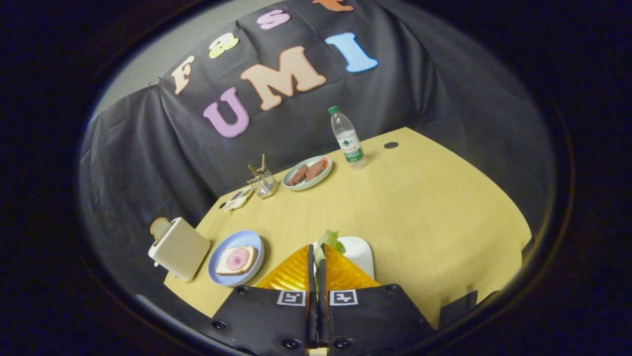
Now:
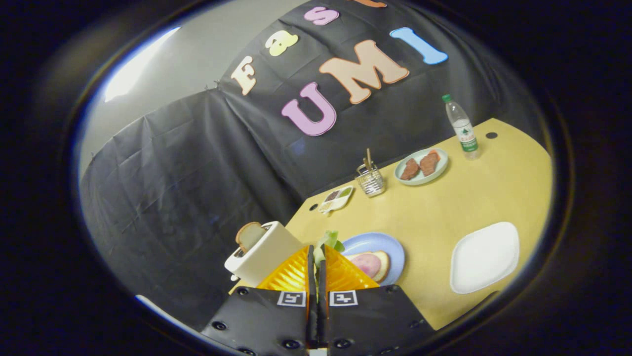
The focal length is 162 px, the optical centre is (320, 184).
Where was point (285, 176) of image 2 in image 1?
[201, 175]
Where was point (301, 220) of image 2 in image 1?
[211, 217]
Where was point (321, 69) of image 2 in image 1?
[242, 75]
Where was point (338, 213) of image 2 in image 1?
[237, 212]
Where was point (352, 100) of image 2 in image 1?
[263, 106]
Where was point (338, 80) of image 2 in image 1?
[255, 86]
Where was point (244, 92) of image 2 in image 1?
[176, 91]
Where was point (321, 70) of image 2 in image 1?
[242, 76]
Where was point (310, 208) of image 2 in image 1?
[220, 206]
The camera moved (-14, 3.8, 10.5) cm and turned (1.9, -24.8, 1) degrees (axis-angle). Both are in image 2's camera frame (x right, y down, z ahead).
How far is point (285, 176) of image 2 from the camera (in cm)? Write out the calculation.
In image 1: (201, 175)
Lens distortion: too large to triangulate
Depth by eye ≈ 115.6 cm
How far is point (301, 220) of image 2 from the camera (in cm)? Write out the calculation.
In image 1: (211, 217)
Lens distortion: too large to triangulate
Depth by eye ≈ 76.6 cm
